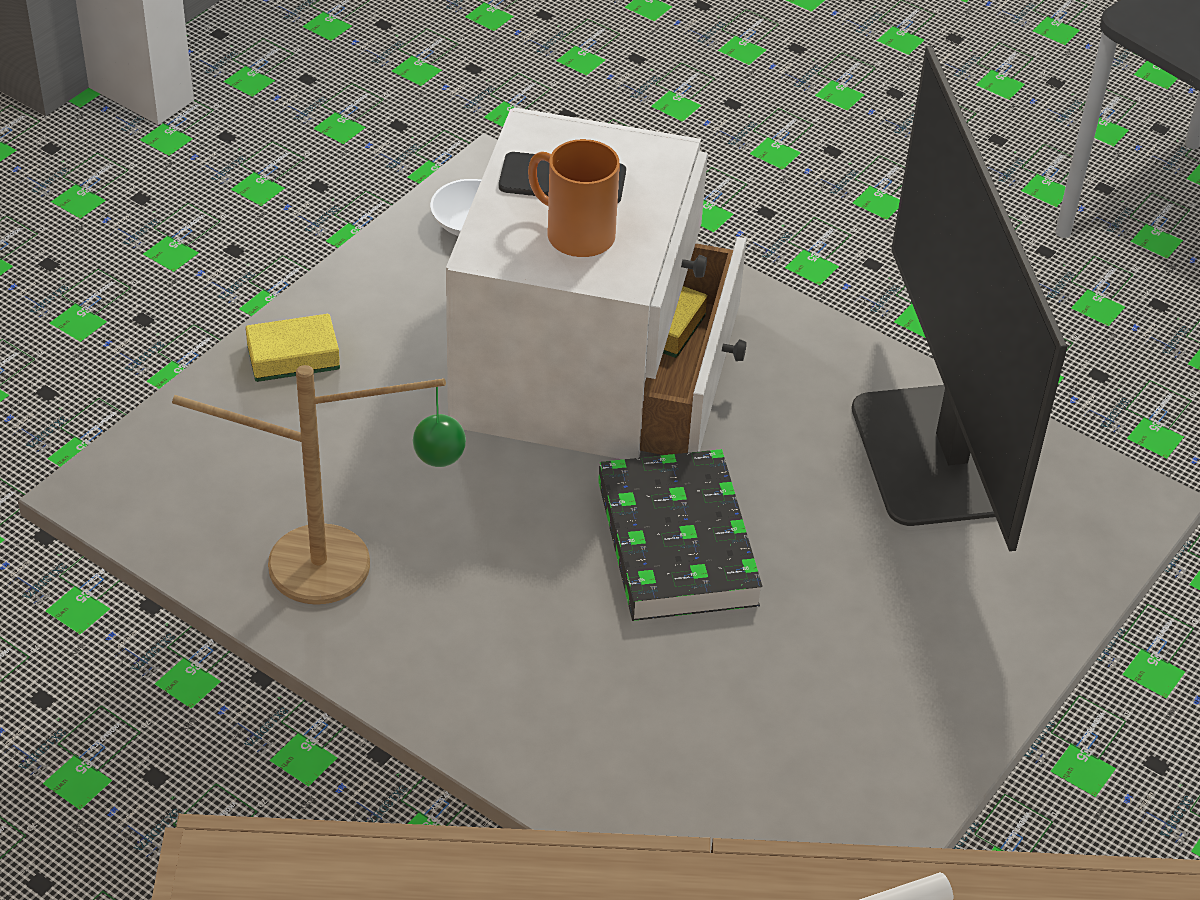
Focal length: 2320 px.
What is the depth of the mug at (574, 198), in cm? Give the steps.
Actual size ≈ 13.2 cm
Edges: (574, 140), (574, 256)
Size in pixels = 256 − 140 = 116 px
Depth = focal length × actual size / size in pixels = 2320 × 13.2 / 116 = 264.0 cm
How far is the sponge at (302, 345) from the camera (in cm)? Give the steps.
Actual size ≈ 10.8 cm
Edges: (249, 354), (336, 340)
Size in pixels = √((336 − 249)² + (354 − 340)²) = 88 px
Depth = focal length × actual size / size in pixels = 2320 × 10.8 / 88 = 284.7 cm
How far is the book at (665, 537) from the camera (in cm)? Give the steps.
Actual size ≈ 15.5 cm
Edges: (615, 549), (742, 519)
Size in pixels = √((742 − 615)² + (549 − 519)²) = 130 px
Depth = focal length × actual size / size in pixels = 2320 × 15.5 / 130 = 276.6 cm
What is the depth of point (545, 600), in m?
2.651
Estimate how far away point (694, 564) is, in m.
2.651
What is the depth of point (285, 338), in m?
2.882
